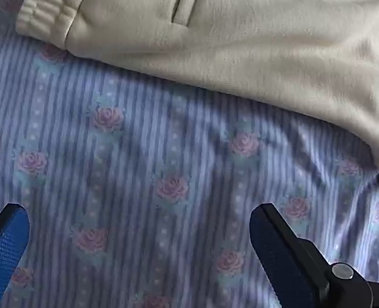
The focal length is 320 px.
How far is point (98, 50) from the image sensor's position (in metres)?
0.207

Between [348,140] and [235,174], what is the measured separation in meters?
0.109

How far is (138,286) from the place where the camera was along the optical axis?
20.4 centimetres

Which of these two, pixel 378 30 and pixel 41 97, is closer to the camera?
pixel 41 97

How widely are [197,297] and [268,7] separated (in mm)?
226

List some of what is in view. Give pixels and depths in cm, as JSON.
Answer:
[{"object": "blue striped floral bedsheet", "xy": [92, 160], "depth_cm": 21.1}]

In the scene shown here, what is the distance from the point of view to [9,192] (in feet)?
0.646

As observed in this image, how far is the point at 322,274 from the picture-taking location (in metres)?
0.077

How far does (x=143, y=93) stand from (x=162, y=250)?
0.113 m

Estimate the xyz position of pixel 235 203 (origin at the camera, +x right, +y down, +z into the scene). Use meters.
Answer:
(0.034, 0.036, 0.224)

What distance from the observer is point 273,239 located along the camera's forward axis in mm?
100

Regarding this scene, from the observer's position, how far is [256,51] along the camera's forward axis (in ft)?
0.732

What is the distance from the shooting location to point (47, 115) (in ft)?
0.684

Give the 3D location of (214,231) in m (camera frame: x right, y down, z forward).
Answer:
(0.019, 0.055, 0.219)

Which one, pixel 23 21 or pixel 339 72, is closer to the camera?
pixel 23 21

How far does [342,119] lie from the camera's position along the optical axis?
233 millimetres

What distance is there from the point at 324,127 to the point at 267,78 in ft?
0.219
